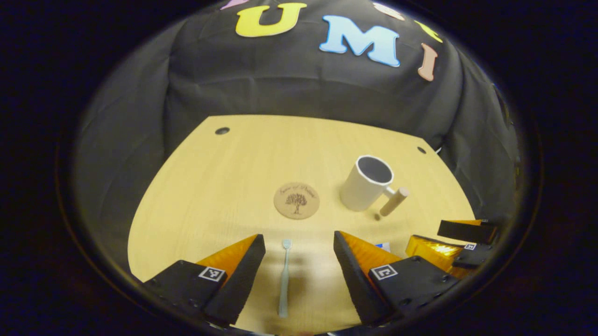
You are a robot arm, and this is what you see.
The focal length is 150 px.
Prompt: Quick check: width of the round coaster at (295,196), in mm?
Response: 94 millimeters

